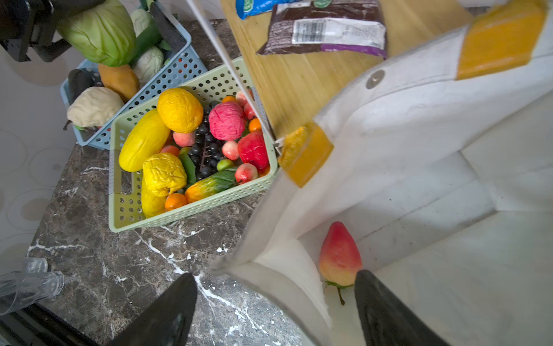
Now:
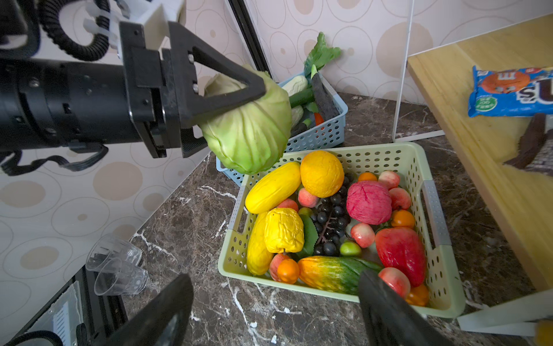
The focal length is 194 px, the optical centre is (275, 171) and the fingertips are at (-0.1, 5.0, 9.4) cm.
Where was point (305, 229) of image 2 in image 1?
[184, 165]
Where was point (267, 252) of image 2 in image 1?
[158, 197]
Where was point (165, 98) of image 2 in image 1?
out of view
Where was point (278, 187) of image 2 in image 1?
[144, 137]
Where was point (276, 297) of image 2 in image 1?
[183, 228]
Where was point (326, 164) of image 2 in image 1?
[174, 99]
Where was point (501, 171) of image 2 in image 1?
[259, 60]
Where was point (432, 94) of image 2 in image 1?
[223, 3]
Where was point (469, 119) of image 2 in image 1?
[244, 22]
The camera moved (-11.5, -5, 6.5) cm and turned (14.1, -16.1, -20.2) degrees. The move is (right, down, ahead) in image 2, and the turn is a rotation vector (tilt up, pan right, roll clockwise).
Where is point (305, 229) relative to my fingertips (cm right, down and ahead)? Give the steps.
Same point in image 1: (184, 165)
Lens distortion: small
With the camera's turn undone = (184, 165) rotated by (-14.1, 16.1, 20.2) degrees = (242, 191)
Disparity in x = 242 − 305 = -63 px
Pixels from centre = 242 − 275 = -33 px
Depth = (focal length × move right − pixels from centre × move ahead) / disparity = (194 × (-11.5) − (-33) × 6.5) / (-63) = (-2231 − (-214.5)) / (-63) = -2016.5 / (-63) = 32.0 cm
Right of the camera ≈ 4.9 cm
Down from the camera ≈ 9.0 cm
Offset = (right, down, depth) − fingertips = (4.9, 9.0, 32.0) − (-0.1, 5.0, 9.4) = (5.0, 4.0, 22.6) cm
Would the fingertips close on that exact spot? no
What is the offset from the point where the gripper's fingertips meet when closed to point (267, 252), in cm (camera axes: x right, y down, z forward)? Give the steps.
Same point in image 1: (158, 197)
Lens distortion: small
With the camera's turn undone = (158, 197) rotated by (-14.1, 16.1, 20.2) degrees = (210, 210)
Disparity in x = 210 − 267 = -57 px
Pixels from centre = 210 − 275 = -65 px
Depth = (focal length × move right − pixels from centre × move ahead) / disparity = (194 × (-11.5) − (-65) × 6.5) / (-57) = (-2231 − (-422.5)) / (-57) = -1808.5 / (-57) = 31.7 cm
Right of the camera ≈ -1.4 cm
Down from the camera ≈ 12.5 cm
Offset = (right, down, depth) − fingertips = (-1.4, 12.5, 31.7) − (-0.1, 5.0, 9.4) = (-1.3, 7.5, 22.3) cm
Would the fingertips close on that exact spot? no
